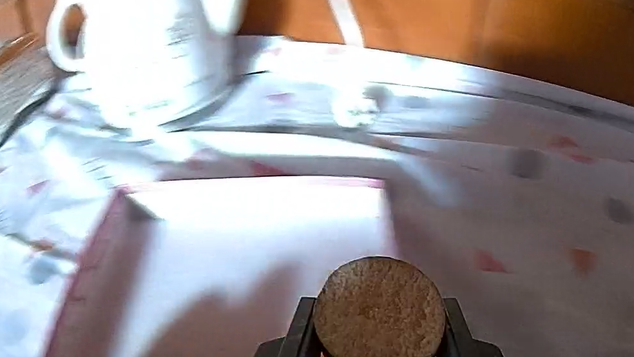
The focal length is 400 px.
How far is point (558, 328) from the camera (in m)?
0.218
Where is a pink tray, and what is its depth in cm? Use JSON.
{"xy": [83, 274], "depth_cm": 18.6}
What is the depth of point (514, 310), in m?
0.226
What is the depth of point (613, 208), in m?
0.307
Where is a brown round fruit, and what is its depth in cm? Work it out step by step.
Position in the image: (379, 319)
Opposite edges: (315, 300), (438, 349)
Size in pixels = √((438 − 315)² + (349 − 300)²) = 132 px
Physical size ≈ 3.4 cm
Depth = focal length × physical size / size in pixels = 400 × 3.4 / 132 = 10.3 cm
